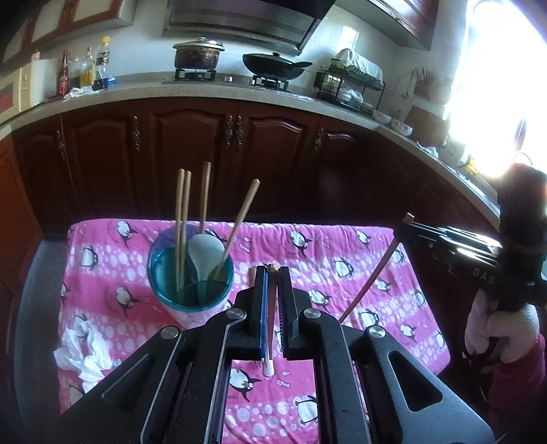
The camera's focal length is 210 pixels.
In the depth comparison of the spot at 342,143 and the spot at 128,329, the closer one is the spot at 128,329.
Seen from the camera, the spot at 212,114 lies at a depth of 0.749m.
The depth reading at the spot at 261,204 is 1.154m.
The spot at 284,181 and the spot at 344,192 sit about 0.445m from each other.
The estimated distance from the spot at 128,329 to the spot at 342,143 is 1.178m.
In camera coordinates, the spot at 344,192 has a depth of 1.294m.
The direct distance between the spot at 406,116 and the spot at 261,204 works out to 1.364m.
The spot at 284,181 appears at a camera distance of 1.098m.
